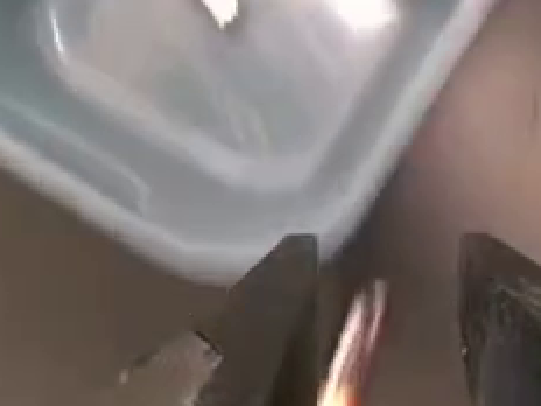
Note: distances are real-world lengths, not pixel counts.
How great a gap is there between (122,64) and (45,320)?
3.64 inches

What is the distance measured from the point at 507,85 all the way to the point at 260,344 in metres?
0.20

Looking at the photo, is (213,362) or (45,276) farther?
(45,276)

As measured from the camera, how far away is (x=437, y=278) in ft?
0.83

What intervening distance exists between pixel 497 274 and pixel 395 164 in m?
0.17

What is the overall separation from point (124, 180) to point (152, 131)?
1.9cm

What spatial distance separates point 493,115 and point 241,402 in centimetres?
20.5

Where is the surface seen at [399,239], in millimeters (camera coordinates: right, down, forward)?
(43, 12, 253)

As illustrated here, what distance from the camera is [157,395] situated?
0.212 feet

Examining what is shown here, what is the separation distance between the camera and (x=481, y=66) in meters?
0.25

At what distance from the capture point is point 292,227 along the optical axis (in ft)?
0.84

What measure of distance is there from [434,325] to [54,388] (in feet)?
0.43

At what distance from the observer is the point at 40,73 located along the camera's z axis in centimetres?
26.4

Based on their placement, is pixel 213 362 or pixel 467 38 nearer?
pixel 213 362

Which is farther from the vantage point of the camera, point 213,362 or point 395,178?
point 395,178

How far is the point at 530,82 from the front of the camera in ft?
0.81

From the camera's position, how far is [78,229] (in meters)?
0.27

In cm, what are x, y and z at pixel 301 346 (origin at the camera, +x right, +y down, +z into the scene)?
(0.4, 1.5, 8.4)

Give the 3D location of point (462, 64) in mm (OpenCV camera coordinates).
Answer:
(65, -47, 248)

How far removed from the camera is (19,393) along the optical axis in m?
0.27

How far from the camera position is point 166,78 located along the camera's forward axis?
258mm
